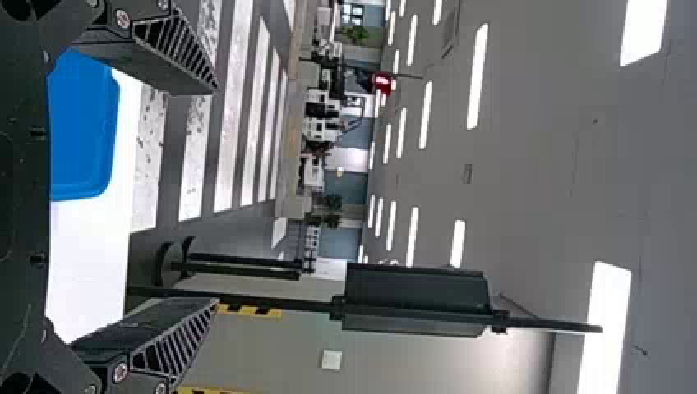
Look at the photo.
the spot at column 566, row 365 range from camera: 228 cm.
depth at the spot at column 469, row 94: 451 cm.
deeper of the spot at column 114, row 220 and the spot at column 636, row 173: The spot at column 636, row 173.
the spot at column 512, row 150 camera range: 328 cm.
